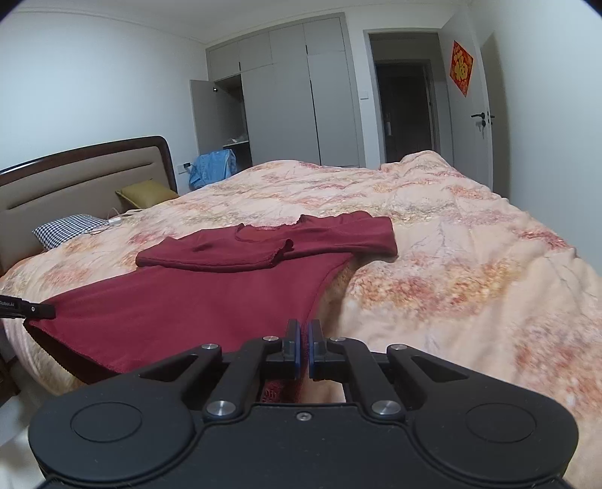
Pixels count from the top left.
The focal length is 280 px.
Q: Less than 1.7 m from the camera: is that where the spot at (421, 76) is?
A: no
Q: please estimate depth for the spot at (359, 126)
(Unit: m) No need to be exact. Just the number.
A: 2.7
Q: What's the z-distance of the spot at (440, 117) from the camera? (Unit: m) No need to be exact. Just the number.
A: 3.4
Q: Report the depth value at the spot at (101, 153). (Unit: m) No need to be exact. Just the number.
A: 1.5
